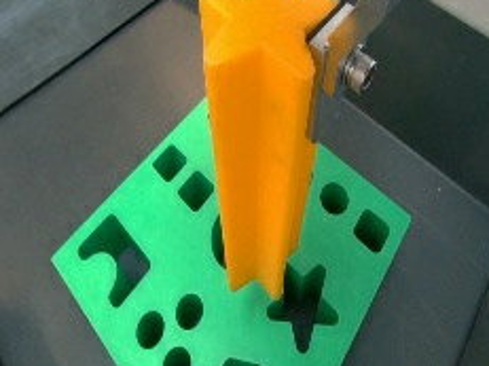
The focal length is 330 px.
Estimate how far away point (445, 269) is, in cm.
32.9
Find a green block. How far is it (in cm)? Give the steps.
Pixel: (147, 318)
Edges: (119, 186), (339, 365)
Size in the image = sqrt((339 - 119)^2 + (365 - 186)^2) = 284 px
Physical size: about 22.9 cm
Distance from the camera = focal length * physical size / size in the image = 330 * 22.9 / 284 = 26.6 cm
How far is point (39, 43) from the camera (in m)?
0.452
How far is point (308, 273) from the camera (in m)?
0.279
